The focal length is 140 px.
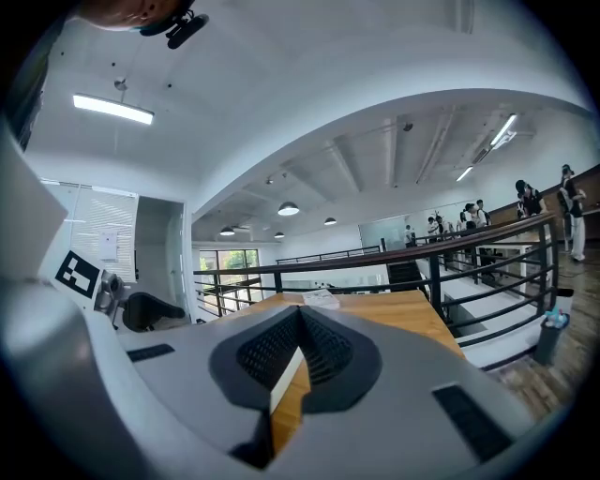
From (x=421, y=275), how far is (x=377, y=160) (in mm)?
4546

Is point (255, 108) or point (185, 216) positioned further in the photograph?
point (185, 216)

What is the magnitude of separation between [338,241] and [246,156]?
6075 mm

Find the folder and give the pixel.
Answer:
(284, 384)

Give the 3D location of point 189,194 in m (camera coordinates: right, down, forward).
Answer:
(-2.210, -0.841, 2.366)

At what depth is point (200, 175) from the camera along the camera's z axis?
245.6 cm

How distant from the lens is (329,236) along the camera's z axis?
7.12 m

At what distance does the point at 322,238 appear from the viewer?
725.7 cm

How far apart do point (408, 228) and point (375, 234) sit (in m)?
1.62

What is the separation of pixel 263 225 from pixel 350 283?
5.05 meters

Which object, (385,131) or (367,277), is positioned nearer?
(385,131)

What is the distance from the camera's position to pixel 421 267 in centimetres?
441.0

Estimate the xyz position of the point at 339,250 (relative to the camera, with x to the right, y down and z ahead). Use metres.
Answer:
(1.987, 0.719, 6.890)

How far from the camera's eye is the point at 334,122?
3.371 feet

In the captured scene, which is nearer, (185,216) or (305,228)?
(185,216)

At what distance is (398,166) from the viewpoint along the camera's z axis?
164.81 inches

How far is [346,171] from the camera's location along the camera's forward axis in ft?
14.31

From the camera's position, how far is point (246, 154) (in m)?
1.62
